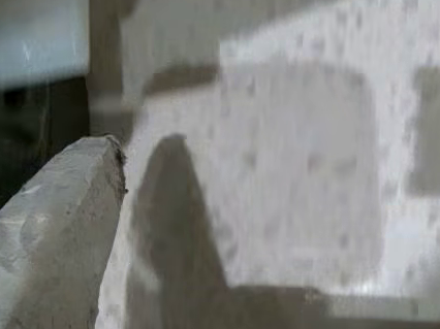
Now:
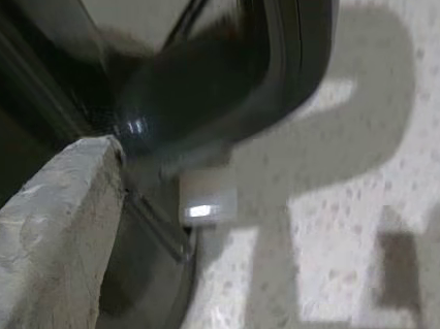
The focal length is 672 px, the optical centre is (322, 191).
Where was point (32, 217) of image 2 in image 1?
on the gripper
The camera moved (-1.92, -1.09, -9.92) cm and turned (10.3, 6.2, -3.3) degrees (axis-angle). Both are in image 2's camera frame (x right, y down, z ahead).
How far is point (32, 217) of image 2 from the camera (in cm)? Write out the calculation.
Match in image 1: it moves with the camera, so can't triangulate
Depth ≈ 9.7 cm
